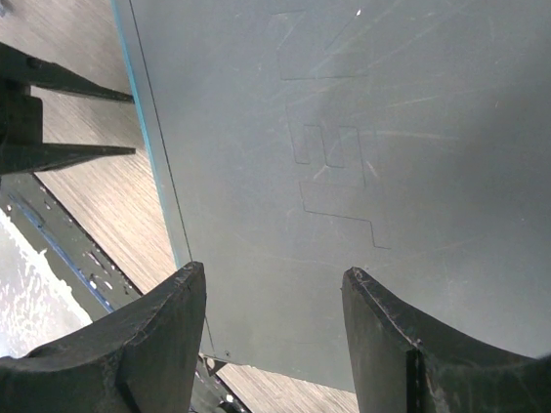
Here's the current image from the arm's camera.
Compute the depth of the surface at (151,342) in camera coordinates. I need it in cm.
9 cm
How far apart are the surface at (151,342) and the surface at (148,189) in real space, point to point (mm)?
309 mm
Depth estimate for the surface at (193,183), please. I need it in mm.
276 mm
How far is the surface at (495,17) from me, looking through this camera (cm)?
16 cm
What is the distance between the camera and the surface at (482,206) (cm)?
18 cm
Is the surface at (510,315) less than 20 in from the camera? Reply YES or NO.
YES
